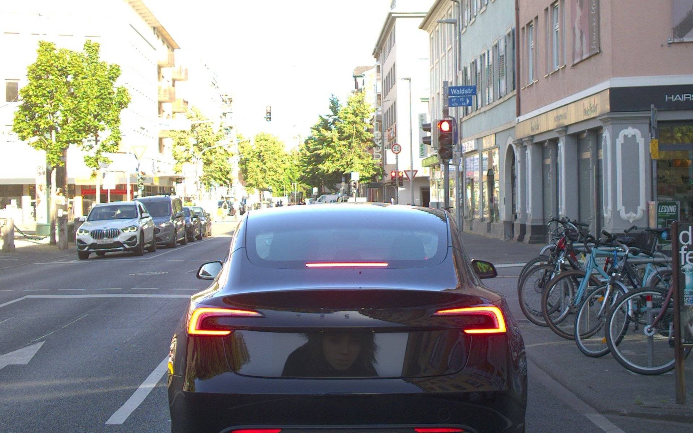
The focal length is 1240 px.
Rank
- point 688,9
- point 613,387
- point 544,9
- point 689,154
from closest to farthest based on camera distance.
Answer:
point 613,387, point 688,9, point 689,154, point 544,9

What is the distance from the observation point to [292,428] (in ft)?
18.8

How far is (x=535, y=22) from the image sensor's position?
1515 inches

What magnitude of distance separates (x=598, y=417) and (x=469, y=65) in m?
48.7

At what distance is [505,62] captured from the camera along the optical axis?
45.0 meters

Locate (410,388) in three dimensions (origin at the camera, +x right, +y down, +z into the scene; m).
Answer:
(0.31, 0.81, 5.69)

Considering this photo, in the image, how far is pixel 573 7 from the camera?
32.7 m

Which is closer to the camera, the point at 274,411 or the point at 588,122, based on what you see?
the point at 274,411

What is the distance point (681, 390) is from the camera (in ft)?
30.0

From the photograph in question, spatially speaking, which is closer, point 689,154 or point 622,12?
point 622,12

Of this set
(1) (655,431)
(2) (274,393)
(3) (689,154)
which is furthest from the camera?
(3) (689,154)

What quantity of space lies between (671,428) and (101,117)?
37.8m

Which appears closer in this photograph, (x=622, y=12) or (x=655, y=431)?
(x=655, y=431)

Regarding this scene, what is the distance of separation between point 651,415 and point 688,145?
19578 millimetres

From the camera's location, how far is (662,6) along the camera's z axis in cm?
2694

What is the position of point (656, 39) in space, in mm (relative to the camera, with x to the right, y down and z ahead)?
(6821, -3737, 27005)

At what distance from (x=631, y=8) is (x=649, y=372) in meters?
18.5

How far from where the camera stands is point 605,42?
1132 inches

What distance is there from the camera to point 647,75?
88.8 feet

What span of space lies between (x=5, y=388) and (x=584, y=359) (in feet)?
16.6

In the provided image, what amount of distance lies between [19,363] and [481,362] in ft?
21.9

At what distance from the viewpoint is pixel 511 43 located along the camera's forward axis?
4264 cm

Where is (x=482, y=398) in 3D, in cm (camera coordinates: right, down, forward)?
(63, 85, 568)
